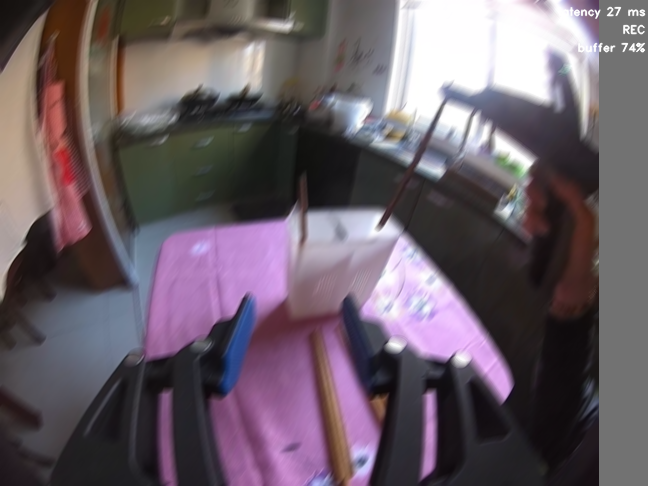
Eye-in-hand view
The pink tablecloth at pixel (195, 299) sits 35 cm from the camera.
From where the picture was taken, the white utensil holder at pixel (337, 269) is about 28 cm away.
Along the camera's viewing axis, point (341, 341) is 32 cm out.
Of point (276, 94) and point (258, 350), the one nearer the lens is point (258, 350).
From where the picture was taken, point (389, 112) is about 137 cm away.
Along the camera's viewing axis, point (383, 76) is 129 cm out.
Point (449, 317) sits 36 cm from the camera.
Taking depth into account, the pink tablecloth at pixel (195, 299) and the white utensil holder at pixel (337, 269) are 24 cm apart.
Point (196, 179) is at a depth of 160 cm.
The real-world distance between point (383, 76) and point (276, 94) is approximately 114 cm.
